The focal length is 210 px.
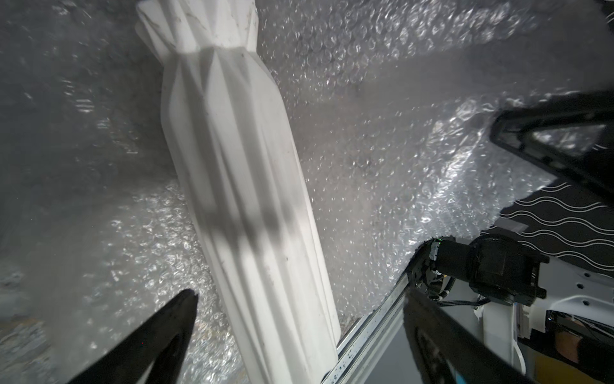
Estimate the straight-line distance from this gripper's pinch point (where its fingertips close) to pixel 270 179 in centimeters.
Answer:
5.7

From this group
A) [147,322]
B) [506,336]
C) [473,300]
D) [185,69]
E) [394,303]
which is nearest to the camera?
[147,322]

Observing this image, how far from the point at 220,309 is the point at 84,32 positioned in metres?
0.208

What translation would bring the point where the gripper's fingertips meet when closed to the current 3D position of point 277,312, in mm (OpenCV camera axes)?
(-15, 18, 27)

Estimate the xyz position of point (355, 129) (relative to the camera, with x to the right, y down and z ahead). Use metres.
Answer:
(0.041, -0.039, 0.169)

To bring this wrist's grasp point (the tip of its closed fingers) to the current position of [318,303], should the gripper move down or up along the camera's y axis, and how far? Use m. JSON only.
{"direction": "down", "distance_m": 0.022}

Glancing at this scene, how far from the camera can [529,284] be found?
320 mm

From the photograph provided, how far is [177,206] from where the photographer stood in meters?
0.165

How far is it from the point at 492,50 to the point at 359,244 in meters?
0.145

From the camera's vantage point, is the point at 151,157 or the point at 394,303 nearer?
the point at 151,157

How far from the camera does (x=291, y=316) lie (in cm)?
12.6

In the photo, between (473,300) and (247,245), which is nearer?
(247,245)

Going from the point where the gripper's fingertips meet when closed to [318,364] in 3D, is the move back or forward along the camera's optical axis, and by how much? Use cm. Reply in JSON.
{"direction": "forward", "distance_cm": 4.9}

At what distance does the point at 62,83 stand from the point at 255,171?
5.12 inches

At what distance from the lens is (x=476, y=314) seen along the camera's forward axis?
60.6cm

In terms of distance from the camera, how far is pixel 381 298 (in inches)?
7.60

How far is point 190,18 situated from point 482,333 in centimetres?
90.7

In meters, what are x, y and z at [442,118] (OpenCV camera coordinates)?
(0.086, -0.038, 0.133)

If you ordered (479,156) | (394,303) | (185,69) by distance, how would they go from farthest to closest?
(394,303) > (479,156) > (185,69)

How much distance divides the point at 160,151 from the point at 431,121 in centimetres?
18.8

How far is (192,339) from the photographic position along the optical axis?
175 mm

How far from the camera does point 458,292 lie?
419 mm

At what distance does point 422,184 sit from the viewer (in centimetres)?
15.1

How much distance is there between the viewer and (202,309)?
178 millimetres

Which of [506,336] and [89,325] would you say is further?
[506,336]

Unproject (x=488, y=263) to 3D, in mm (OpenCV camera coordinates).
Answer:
(309, 124, 355)

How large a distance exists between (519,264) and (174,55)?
19.46 inches
